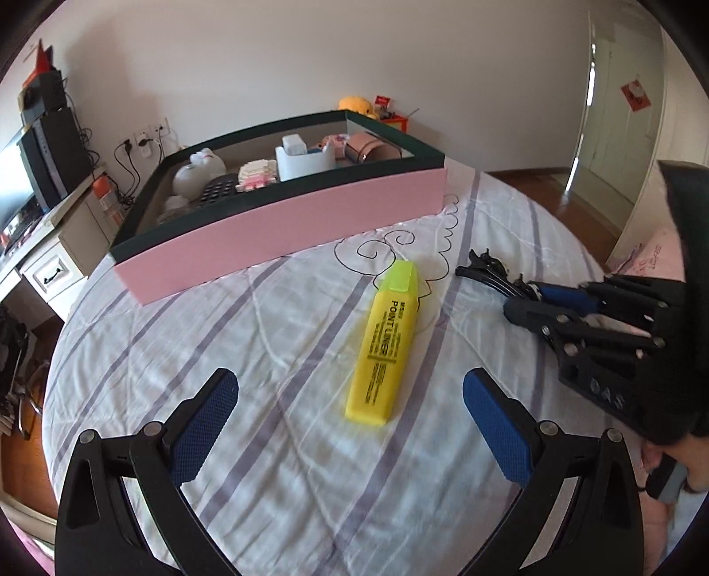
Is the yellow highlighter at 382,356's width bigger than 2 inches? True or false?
False.
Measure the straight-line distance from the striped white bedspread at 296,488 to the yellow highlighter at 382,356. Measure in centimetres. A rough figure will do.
8 centimetres.
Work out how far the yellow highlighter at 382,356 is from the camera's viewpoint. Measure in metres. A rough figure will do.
0.13 metres.
